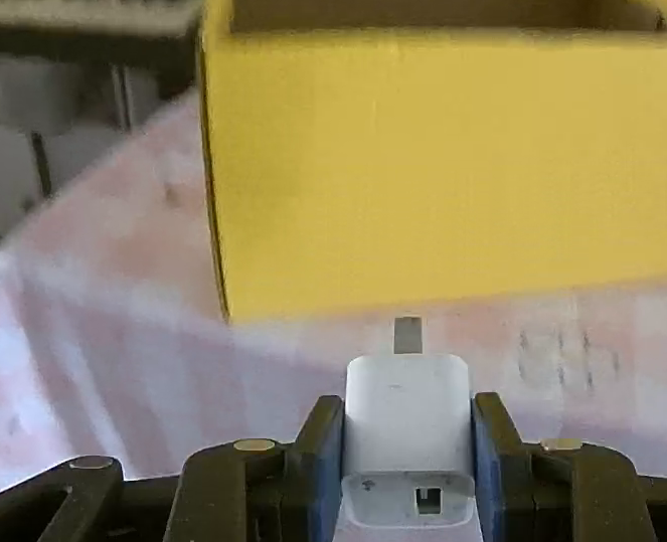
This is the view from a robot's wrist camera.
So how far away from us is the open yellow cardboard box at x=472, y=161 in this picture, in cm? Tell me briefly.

Measured from the camera, the open yellow cardboard box at x=472, y=161 is 26.6 cm away.

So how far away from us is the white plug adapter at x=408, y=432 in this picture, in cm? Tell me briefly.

Measured from the camera, the white plug adapter at x=408, y=432 is 13.0 cm away.

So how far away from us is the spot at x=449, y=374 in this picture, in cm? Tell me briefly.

Measured from the camera, the spot at x=449, y=374 is 13.9 cm away.

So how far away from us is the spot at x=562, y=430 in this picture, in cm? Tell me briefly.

Measured from the camera, the spot at x=562, y=430 is 26.1 cm away.

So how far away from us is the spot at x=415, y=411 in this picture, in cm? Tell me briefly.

Measured from the camera, the spot at x=415, y=411 is 13.3 cm away.

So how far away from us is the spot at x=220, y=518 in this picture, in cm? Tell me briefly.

Measured from the camera, the spot at x=220, y=518 is 8.3 cm away.

